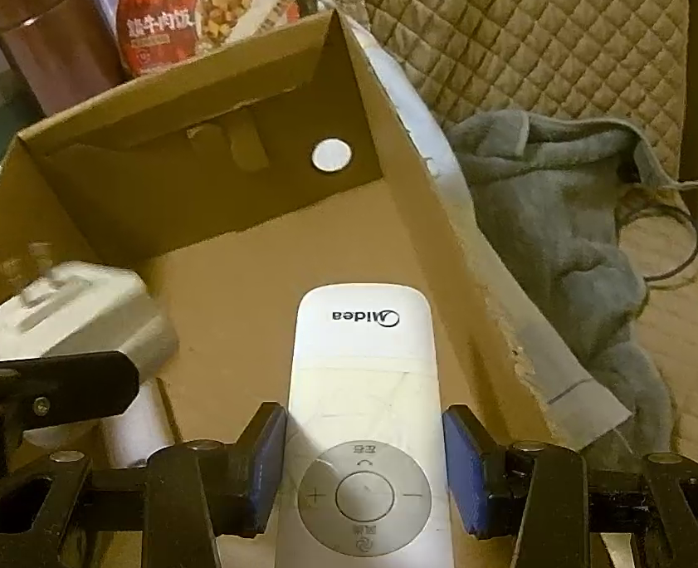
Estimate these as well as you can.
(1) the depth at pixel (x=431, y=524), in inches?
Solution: 4.7 inches
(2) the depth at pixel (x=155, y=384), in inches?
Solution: 13.2 inches
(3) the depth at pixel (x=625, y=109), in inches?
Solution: 26.5 inches
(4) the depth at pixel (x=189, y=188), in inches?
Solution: 15.2 inches
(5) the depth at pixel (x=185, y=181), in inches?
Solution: 15.0 inches
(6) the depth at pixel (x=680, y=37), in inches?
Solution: 24.3 inches
